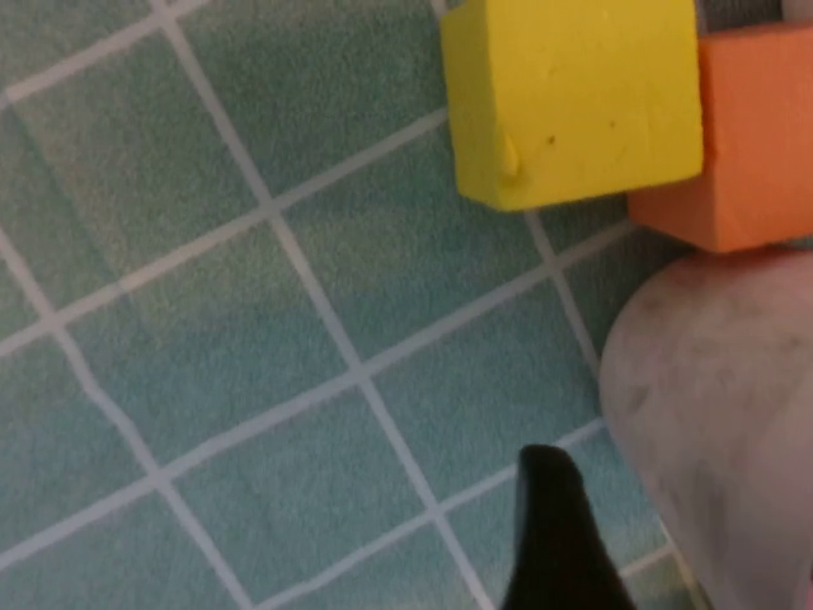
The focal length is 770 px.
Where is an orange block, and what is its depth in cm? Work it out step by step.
Position in the image: (751, 139)
Opposite edges: (720, 32), (720, 252)
Apparent span = 252 - 32 = 220 px
True span ≈ 3.7 cm
Distance from the camera = focal length · true span / apparent span = 770 · 3.7 / 220 = 12.9 cm
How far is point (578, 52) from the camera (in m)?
0.125
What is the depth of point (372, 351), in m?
0.168
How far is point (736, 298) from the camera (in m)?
0.137
